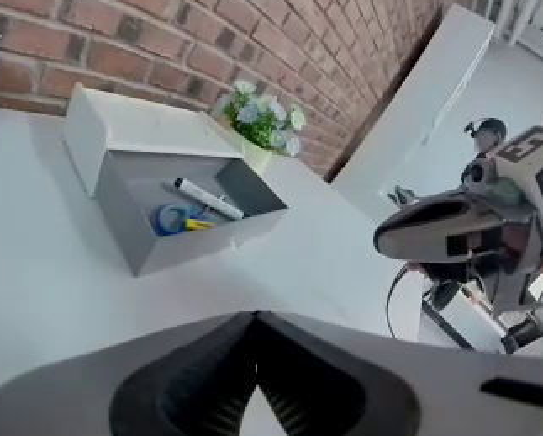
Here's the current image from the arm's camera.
Question: Answer this for the image: the box near (123, 206) closer to the camera than the surface at (335, 352)?
Answer: no

Question: Answer this for the image: the surface at (449, 81) closer to the camera than the surface at (446, 258)?
Answer: no

Question: Answer this for the image: the surface at (66, 223) closer to the camera than the surface at (202, 371)?
Answer: no

Question: Depth of the surface at (83, 39) from the viewer? Tell me briefly.
Answer: Close to 26.0 cm.

